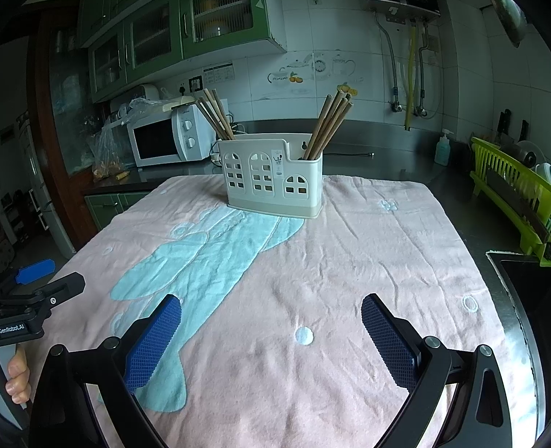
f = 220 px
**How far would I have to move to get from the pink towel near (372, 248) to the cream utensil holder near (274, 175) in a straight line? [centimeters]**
roughly 20.4 cm

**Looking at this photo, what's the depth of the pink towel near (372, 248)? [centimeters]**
roughly 31.8 cm

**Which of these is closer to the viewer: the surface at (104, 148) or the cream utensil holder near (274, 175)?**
the cream utensil holder near (274, 175)

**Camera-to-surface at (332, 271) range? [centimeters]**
roughly 28.6 cm

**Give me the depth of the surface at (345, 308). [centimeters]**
roughly 23.4 cm

